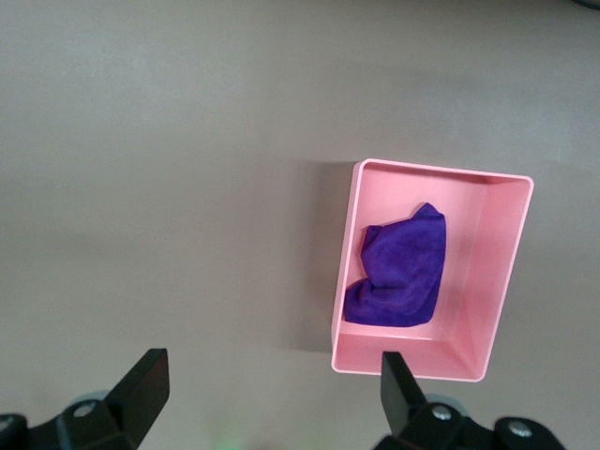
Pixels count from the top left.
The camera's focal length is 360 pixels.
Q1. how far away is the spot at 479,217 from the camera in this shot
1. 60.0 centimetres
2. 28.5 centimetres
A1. 1

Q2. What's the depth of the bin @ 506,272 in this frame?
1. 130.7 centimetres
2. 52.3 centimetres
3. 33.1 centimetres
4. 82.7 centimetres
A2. 2

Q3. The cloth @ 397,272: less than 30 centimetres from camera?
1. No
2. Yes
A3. 1

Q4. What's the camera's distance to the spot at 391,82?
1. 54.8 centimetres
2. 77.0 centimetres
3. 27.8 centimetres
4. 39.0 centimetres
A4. 1

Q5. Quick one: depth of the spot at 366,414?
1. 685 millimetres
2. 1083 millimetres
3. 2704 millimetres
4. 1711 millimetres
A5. 1

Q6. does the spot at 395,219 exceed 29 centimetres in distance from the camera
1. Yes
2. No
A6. 1

